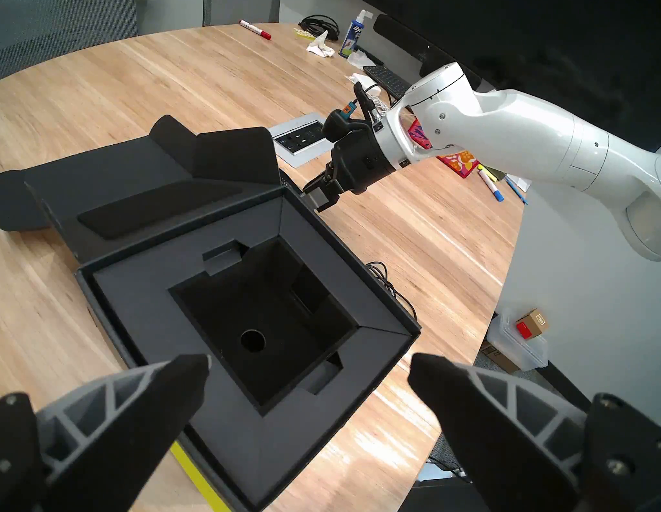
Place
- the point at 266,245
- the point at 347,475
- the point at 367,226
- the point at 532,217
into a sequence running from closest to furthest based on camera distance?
the point at 266,245 → the point at 347,475 → the point at 367,226 → the point at 532,217

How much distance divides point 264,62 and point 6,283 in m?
0.869

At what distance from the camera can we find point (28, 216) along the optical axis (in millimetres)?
328

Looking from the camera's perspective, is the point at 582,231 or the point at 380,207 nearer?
the point at 380,207

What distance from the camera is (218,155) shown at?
0.407 metres

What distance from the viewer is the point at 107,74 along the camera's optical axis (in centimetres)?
58.6

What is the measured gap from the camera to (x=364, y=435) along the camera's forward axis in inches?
14.70

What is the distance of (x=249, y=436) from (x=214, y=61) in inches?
35.65

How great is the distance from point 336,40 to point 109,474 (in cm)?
158.6

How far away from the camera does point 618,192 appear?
32.8 centimetres

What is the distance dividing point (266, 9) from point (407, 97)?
45.88 inches

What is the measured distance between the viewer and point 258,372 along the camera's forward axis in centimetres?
29.6

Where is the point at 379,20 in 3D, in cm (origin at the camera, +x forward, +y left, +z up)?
(113.0, -19.2, 89.8)

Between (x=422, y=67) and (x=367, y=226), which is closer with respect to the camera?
(x=367, y=226)

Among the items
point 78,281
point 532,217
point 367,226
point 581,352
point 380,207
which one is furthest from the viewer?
point 581,352

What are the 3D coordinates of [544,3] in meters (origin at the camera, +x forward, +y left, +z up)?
(0.814, -0.679, 0.799)

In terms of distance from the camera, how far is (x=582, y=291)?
137.2 cm

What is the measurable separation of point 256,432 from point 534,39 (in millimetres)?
1298

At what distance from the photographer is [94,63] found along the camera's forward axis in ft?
1.938

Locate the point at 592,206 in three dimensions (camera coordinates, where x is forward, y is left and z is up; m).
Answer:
(1.177, -1.071, 0.212)

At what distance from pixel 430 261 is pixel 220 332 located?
0.463m

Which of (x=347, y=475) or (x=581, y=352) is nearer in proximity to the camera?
(x=347, y=475)

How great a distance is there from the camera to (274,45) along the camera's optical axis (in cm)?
101.0
